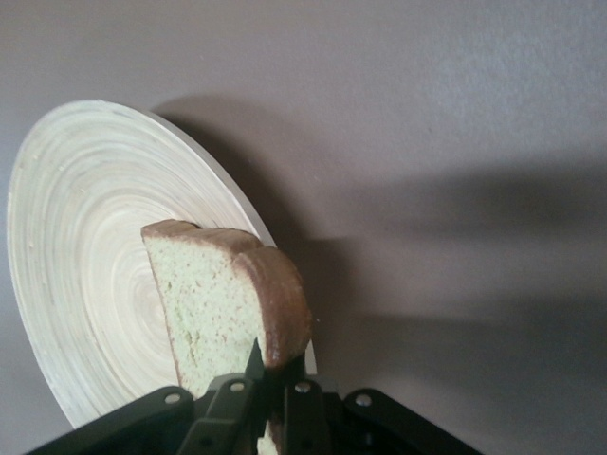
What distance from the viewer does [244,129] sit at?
21.3 cm

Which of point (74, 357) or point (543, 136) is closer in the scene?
point (543, 136)

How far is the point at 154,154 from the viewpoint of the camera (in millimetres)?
211

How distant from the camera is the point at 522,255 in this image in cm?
15.3

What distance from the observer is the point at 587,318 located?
146 mm

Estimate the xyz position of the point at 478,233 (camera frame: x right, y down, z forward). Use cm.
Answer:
(7.6, 0.2, 16.0)

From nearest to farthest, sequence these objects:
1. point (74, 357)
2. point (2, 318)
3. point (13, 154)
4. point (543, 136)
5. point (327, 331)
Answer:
point (543, 136), point (327, 331), point (74, 357), point (13, 154), point (2, 318)

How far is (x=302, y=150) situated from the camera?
0.644 ft

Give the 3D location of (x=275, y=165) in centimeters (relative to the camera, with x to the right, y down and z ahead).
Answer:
(-1.7, -3.6, 20.7)

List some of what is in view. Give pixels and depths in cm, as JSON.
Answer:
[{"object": "bread", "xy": [229, 304], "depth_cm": 16.6}, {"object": "plate", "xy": [86, 264], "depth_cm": 30.3}]

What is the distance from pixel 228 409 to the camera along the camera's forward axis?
0.348 feet

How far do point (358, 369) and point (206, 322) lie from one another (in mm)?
89

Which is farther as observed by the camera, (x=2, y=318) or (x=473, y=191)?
(x=2, y=318)

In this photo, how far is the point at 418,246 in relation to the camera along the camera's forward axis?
0.17 m

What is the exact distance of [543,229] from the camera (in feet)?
0.48

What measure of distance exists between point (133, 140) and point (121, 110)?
0.02 meters

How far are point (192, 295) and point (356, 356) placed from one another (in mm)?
97

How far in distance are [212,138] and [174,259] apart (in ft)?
0.26
